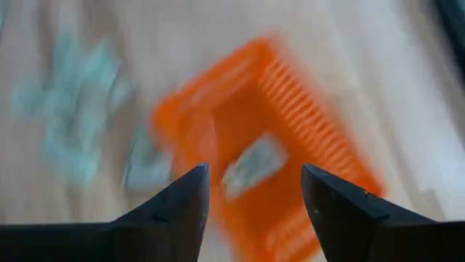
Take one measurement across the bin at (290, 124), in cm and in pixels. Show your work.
Actual size ~ 13.0 cm
Edges: (212, 197), (328, 114)
Apparent size = sqrt((328 - 212)**2 + (197 - 114)**2) = 143 px
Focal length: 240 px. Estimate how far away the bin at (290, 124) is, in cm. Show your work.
Depth = focal length * actual size / apparent size = 240 * 13.0 / 143 = 21.8 cm
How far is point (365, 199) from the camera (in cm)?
7.0
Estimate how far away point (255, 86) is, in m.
0.228
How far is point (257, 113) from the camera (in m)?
0.225
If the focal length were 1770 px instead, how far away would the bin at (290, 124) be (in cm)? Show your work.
Depth = focal length * actual size / apparent size = 1770 * 13.0 / 143 = 160.9 cm
